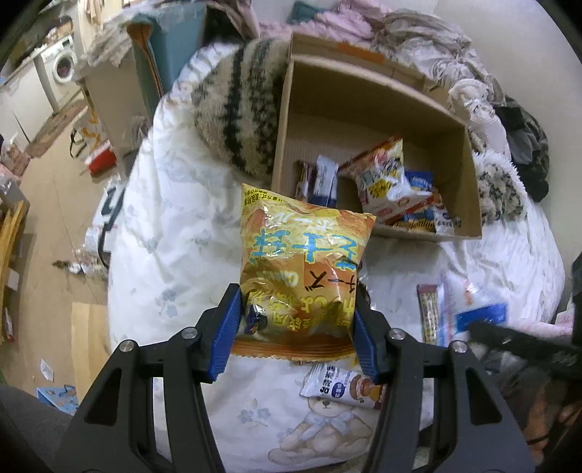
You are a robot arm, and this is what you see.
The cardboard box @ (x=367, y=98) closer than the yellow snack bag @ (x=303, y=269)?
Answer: no
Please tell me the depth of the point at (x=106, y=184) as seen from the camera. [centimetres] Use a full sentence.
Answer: The distance from the camera to the point at (x=106, y=184) is 75.4 centimetres.
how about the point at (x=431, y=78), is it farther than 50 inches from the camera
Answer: no
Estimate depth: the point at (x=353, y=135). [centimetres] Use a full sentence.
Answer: The range from the camera to the point at (x=353, y=135) is 31.4 centimetres.
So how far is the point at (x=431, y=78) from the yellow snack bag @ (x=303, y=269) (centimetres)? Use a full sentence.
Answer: Measured in 3D, the distance from the point at (x=431, y=78) to the yellow snack bag @ (x=303, y=269) is 92.0 centimetres.
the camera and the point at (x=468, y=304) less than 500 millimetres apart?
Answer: yes
